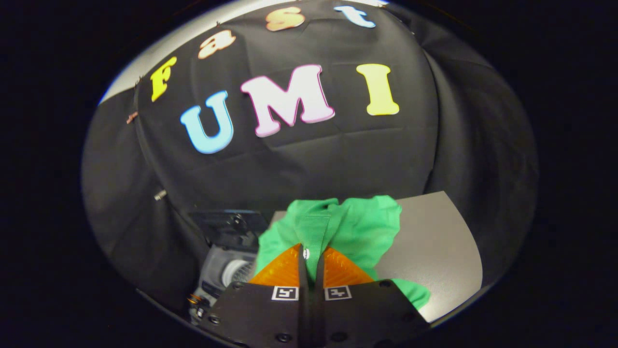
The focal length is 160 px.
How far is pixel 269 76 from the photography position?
0.520 metres

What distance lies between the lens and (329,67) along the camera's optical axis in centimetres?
50.2

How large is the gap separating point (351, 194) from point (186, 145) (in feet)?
3.269

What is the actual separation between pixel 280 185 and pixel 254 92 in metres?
0.541

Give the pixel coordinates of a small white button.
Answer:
[305,252]

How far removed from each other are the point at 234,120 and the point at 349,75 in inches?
22.37

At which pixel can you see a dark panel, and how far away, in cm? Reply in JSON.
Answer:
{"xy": [231, 227], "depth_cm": 43.9}

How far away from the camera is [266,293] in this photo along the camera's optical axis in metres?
0.061

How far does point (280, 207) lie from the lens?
878 mm

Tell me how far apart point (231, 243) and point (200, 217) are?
16.0cm

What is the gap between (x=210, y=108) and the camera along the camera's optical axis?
0.576m

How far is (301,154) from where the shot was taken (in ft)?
2.351

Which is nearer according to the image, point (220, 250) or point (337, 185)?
point (220, 250)

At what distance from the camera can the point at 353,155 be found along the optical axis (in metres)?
0.716

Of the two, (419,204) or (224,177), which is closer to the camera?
(419,204)

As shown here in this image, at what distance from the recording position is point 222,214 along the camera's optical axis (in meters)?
0.428

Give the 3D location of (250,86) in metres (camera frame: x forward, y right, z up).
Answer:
(0.539, -0.276, 0.478)

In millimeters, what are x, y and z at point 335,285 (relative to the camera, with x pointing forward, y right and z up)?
(77, 14, -74)

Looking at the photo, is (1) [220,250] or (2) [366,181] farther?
(2) [366,181]
